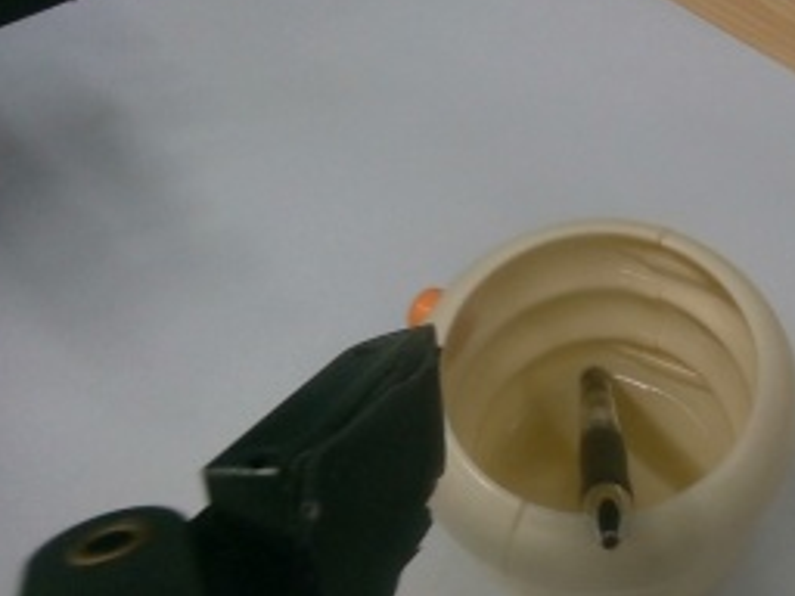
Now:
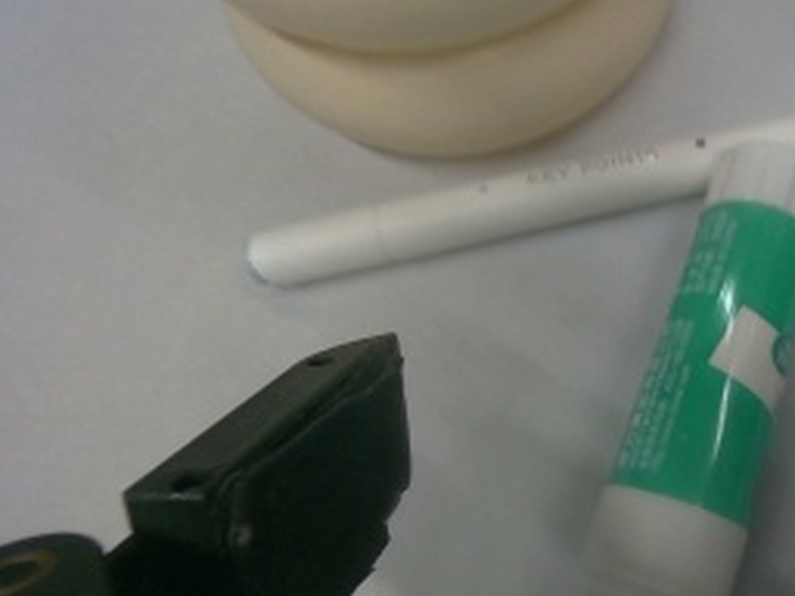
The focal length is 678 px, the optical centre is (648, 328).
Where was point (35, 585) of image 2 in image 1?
on the gripper
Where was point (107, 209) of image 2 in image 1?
out of view
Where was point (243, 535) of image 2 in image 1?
on the gripper
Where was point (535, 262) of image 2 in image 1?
out of view
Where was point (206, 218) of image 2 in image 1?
out of view
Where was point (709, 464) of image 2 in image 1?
out of view
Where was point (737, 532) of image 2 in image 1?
out of view
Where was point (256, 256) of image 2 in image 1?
out of view
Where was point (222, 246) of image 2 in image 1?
out of view
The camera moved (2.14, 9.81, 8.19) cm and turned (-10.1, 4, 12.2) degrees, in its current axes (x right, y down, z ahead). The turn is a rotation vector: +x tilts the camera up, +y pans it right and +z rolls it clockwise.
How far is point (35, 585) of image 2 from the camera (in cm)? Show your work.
In image 1: it moves with the camera, so can't triangulate
Depth ≈ 5.0 cm
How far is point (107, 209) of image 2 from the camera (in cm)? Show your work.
In image 1: out of view, so can't triangulate
Depth ≈ 15.3 cm
